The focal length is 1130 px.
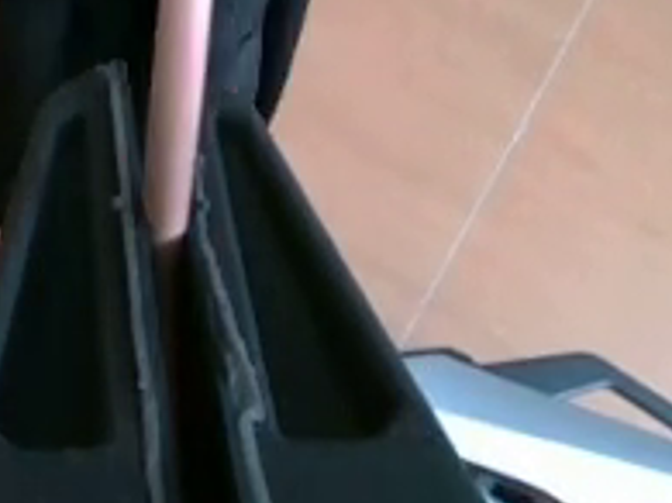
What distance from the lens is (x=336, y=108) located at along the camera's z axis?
52.30 inches

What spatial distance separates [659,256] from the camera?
1.362 metres

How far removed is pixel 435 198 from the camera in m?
1.322

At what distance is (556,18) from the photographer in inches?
56.32

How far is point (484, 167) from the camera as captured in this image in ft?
4.419

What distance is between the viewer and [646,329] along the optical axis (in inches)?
52.40

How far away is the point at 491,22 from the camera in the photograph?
1.409 m

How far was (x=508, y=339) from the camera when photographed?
1.289 m

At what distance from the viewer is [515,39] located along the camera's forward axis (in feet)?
4.624
